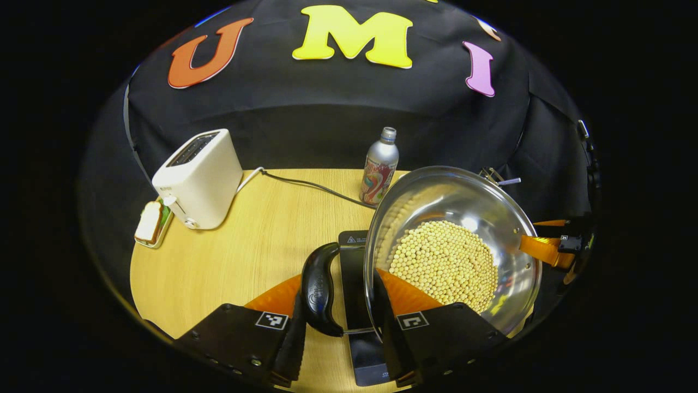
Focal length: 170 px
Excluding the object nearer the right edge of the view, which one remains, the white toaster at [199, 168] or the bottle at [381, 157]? the white toaster
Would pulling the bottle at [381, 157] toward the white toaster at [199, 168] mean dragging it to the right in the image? no
